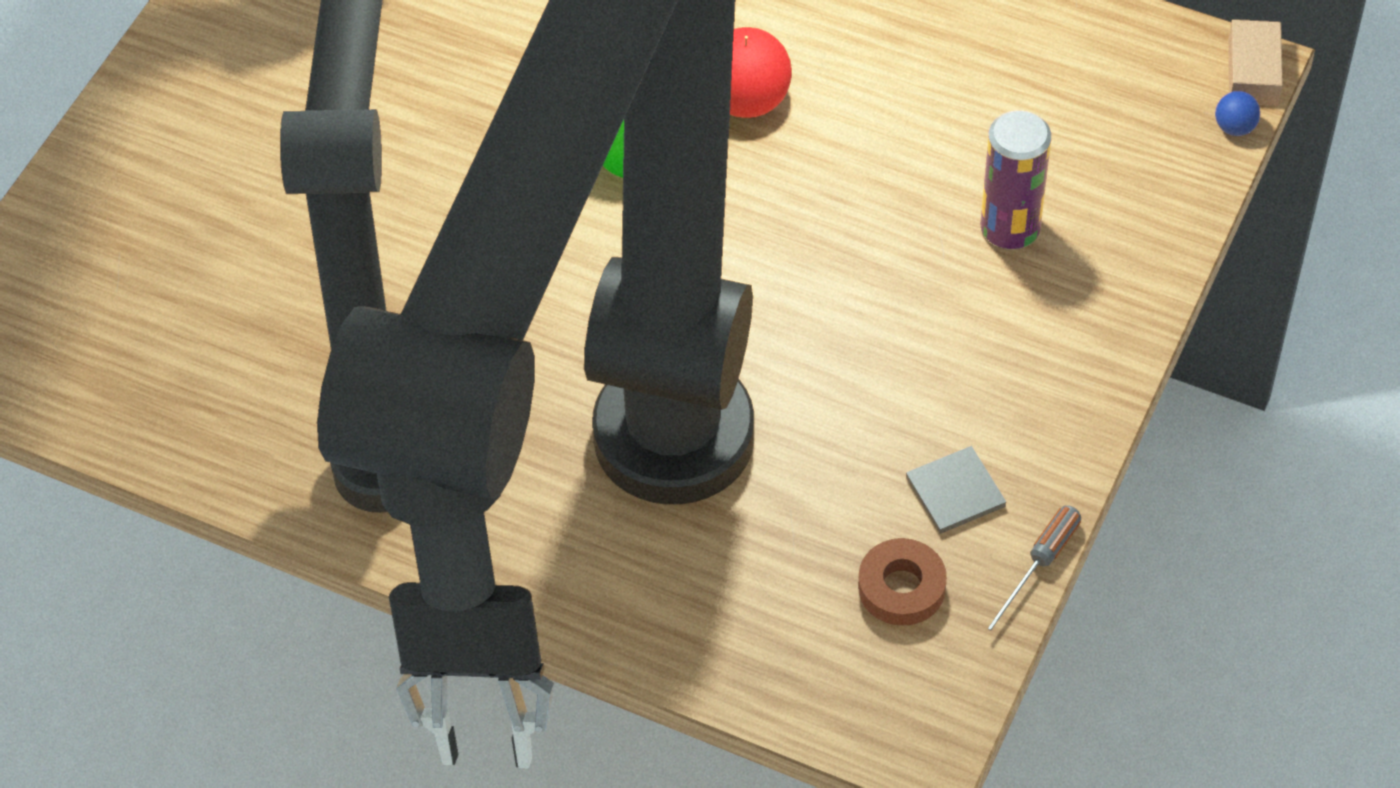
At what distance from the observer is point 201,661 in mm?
3373

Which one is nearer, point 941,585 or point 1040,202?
point 941,585

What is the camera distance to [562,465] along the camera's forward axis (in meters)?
2.553

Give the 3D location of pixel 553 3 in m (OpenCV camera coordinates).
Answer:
(-0.097, -0.260, 2.032)

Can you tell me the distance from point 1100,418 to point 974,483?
13.0 cm

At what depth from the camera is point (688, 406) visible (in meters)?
2.460

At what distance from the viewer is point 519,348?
1923mm

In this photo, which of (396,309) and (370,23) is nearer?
(370,23)

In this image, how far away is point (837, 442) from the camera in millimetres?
2560

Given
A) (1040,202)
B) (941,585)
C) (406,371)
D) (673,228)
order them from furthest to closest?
(1040,202)
(941,585)
(673,228)
(406,371)

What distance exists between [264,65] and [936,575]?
2.676 ft

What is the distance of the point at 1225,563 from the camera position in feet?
11.214

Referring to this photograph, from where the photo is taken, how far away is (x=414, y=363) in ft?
6.255

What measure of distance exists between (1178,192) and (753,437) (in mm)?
463

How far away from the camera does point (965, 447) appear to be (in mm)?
2555

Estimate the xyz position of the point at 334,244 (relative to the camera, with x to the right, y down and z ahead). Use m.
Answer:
(-0.275, -0.112, 2.299)

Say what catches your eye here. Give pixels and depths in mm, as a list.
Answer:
- box (1256, 60): 2746 mm
- screwdriver (1048, 546): 2476 mm

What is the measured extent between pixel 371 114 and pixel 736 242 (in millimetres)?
521
